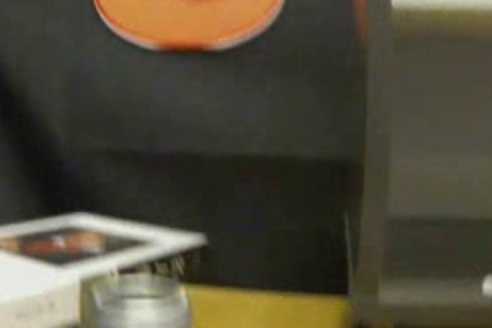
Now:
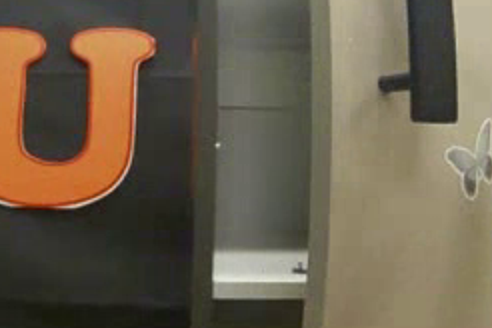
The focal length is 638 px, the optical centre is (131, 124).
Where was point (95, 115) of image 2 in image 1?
out of view
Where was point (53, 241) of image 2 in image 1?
[201, 84]
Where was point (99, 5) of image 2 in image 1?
out of view
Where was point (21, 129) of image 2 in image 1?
out of view
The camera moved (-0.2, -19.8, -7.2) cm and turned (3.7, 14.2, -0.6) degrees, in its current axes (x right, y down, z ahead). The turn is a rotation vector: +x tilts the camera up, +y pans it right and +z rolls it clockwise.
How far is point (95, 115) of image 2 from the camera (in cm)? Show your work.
In image 1: out of view, so can't triangulate
Depth by eye ≈ 94.2 cm
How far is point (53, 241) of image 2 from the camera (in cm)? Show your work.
In image 1: (201, 84)
Lens distortion: too large to triangulate
Depth by eye ≈ 91.9 cm
